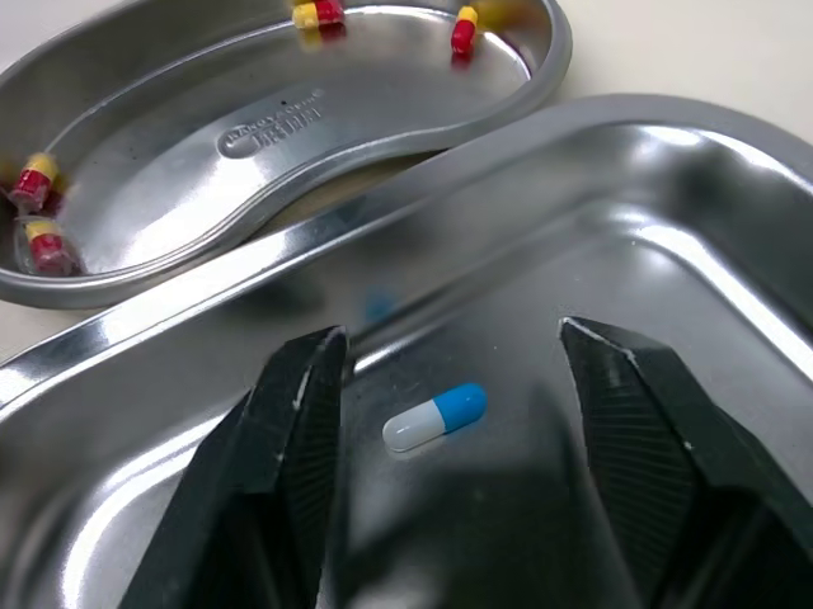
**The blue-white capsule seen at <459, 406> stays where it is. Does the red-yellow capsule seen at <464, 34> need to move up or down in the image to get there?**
Down

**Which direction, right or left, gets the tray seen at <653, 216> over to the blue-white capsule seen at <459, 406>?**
Left

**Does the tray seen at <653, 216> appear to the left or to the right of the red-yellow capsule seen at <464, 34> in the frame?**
Right

